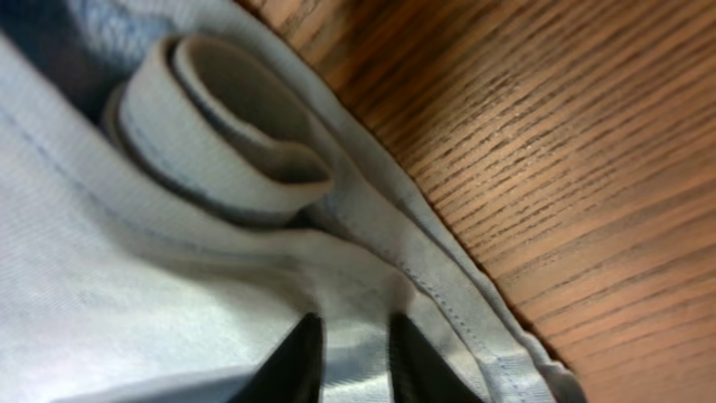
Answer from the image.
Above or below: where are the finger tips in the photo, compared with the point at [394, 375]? Above.
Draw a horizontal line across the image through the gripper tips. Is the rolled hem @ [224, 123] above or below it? Above.
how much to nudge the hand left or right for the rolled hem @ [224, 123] 2.2 centimeters to the left.
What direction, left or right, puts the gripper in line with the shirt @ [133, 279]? Left.
